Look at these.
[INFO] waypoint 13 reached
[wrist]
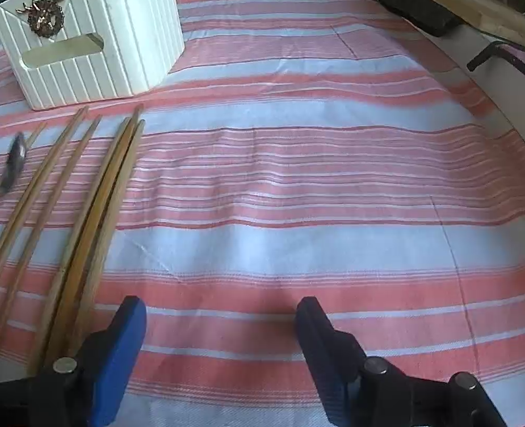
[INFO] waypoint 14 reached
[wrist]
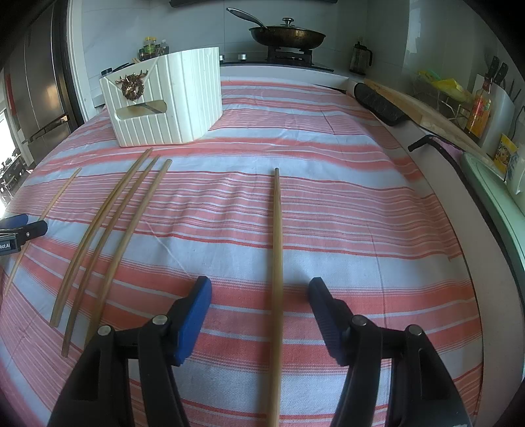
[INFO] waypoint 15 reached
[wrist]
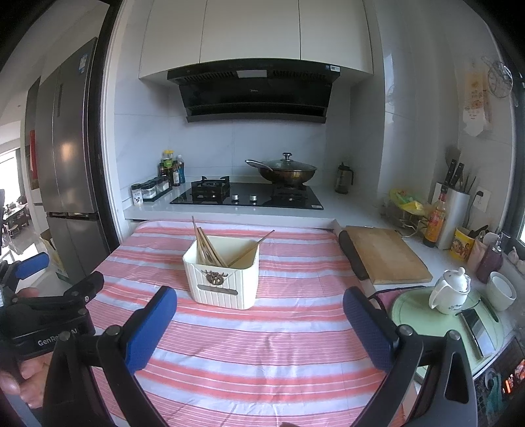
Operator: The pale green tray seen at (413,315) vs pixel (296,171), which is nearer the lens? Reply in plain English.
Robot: Between the pale green tray seen at (413,315) and pixel (296,171), the one closer to the camera is the pale green tray seen at (413,315).
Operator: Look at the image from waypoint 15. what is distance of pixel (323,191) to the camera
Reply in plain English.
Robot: From where the picture was taken, pixel (323,191) is about 1206 millimetres away.
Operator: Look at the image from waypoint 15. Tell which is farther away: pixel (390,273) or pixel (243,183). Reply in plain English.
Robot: Of the two, pixel (390,273) and pixel (243,183), the farther is pixel (243,183).
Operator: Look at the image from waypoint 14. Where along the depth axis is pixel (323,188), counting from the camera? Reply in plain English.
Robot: Pixel (323,188) has a depth from the camera of 180 millimetres.
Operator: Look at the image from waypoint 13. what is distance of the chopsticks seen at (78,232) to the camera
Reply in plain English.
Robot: The chopsticks seen at (78,232) appears at a camera distance of 154 millimetres.
